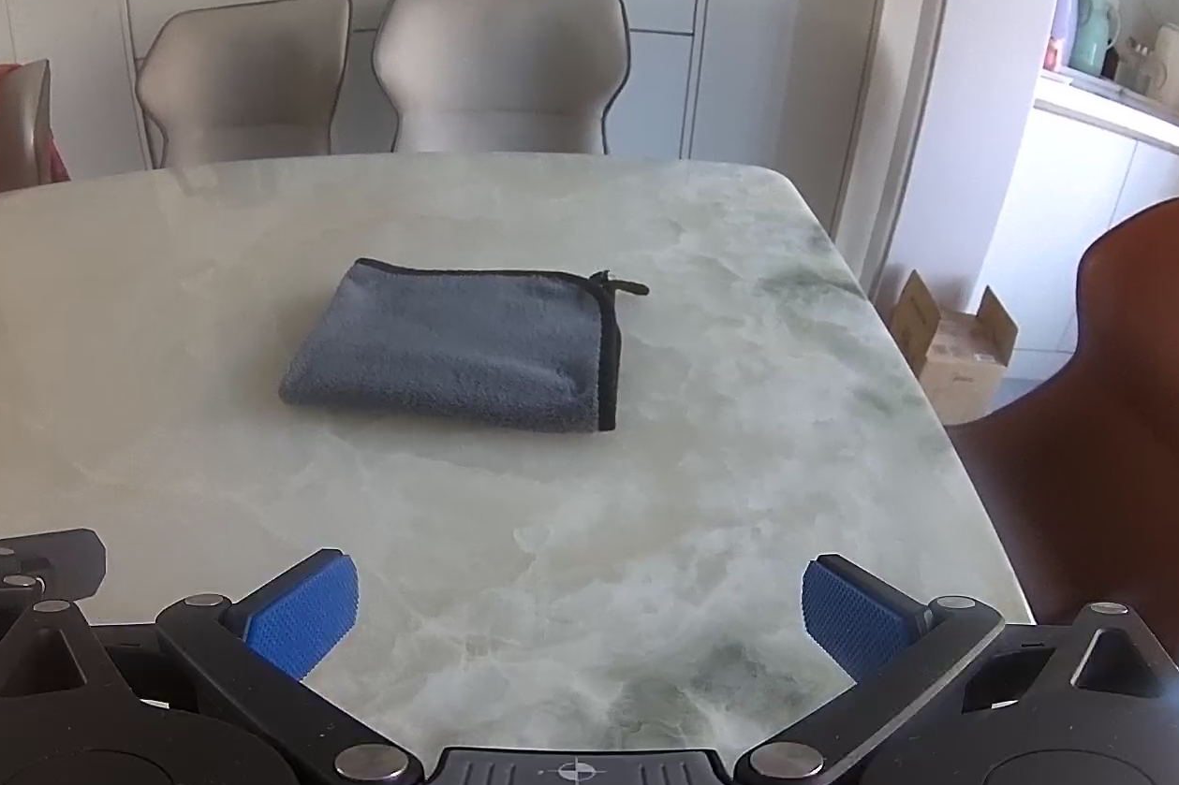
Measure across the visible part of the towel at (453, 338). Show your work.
Actual size ≈ 18.7 cm
Opposite edges: (316, 324), (619, 357)
Size in the image = √((619 − 316)² + (357 − 324)²) = 305 px
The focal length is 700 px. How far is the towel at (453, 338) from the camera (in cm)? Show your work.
Depth = focal length × actual size / size in the image = 700 × 18.7 / 305 = 42.9 cm
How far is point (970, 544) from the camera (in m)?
0.331
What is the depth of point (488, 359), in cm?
39.5
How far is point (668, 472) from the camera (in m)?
0.366
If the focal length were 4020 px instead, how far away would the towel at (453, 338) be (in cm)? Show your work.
Depth = focal length × actual size / size in the image = 4020 × 18.7 / 305 = 246.5 cm
